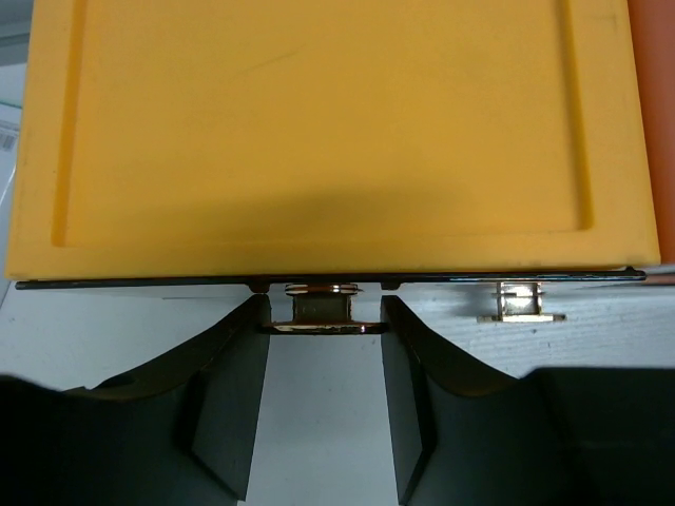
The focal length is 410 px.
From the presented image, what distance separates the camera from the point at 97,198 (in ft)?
0.329

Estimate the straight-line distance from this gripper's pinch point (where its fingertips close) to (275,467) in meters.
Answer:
0.140

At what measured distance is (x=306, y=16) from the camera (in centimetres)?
10.2

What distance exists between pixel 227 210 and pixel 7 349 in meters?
0.263

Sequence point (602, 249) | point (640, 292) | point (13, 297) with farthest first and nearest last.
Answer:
point (13, 297), point (640, 292), point (602, 249)

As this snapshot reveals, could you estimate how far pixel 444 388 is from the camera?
64mm

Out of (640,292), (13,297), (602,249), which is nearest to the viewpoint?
(602,249)

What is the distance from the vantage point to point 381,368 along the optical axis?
236 millimetres

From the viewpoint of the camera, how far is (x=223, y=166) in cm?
9.8

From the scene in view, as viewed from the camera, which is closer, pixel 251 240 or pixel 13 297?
pixel 251 240

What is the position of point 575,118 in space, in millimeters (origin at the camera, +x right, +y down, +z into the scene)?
(53, -32, 92)

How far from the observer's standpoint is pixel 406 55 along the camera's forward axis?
0.098 metres

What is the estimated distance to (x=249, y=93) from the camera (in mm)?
100

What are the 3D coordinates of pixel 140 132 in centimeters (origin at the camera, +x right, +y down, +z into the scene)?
(-5.0, -3.1, 10.2)

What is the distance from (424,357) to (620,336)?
0.193m

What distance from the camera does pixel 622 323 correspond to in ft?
0.733

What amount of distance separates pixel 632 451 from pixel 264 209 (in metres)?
0.080

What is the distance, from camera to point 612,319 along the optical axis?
0.224 metres

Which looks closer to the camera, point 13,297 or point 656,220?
point 656,220

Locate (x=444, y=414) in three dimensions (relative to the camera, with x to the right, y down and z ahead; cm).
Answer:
(1.4, 2.1, 5.5)

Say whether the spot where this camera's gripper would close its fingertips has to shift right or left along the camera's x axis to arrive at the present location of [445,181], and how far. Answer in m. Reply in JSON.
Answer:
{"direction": "right", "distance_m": 0.029}

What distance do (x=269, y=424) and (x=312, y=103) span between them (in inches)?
7.82

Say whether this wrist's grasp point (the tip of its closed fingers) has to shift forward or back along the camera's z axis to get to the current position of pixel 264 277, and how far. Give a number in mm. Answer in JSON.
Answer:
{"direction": "back", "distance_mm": 55}

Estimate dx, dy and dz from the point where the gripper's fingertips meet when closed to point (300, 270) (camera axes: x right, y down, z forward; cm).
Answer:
(-0.3, -1.4, -5.6)

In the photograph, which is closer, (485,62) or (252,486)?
(485,62)

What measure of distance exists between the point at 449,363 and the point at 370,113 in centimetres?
5.9

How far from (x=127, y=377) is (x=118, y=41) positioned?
86 millimetres
